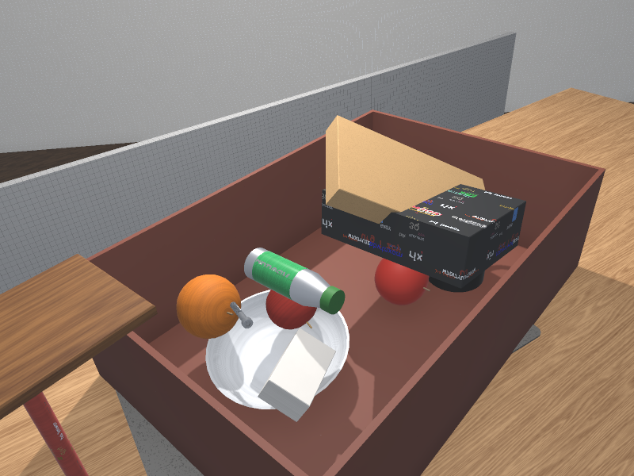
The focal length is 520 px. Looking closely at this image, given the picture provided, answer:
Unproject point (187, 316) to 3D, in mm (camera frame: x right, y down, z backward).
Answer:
(-155, 93, -623)

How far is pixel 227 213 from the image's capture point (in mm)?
753

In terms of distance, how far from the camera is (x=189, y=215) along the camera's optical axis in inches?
27.64

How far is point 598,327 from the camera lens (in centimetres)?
70.7

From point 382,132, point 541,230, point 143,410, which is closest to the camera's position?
point 143,410

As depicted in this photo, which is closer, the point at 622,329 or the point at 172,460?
the point at 172,460

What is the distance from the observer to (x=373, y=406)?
2.035 ft

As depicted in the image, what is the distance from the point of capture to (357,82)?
1268mm

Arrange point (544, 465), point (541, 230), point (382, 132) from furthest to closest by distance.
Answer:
point (382, 132) → point (541, 230) → point (544, 465)

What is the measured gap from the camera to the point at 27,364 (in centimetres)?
28.0

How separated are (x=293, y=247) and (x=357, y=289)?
0.15 meters

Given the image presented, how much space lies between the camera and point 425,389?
46.2 cm

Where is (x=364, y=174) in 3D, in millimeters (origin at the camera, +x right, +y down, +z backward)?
(56, -76, -623)

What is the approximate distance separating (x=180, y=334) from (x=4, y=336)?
1.468 feet

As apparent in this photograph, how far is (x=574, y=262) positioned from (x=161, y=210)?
797 mm

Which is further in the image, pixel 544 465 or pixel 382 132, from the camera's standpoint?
pixel 382 132

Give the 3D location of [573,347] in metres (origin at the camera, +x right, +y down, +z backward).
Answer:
(0.335, 0.143, -0.680)

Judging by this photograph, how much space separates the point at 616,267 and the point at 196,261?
639 mm

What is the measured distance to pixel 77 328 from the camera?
0.987 feet

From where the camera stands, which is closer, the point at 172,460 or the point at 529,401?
the point at 172,460

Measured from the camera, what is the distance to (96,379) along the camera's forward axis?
2.242 ft

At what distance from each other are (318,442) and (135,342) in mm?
235

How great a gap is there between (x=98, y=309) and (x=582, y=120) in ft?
4.17
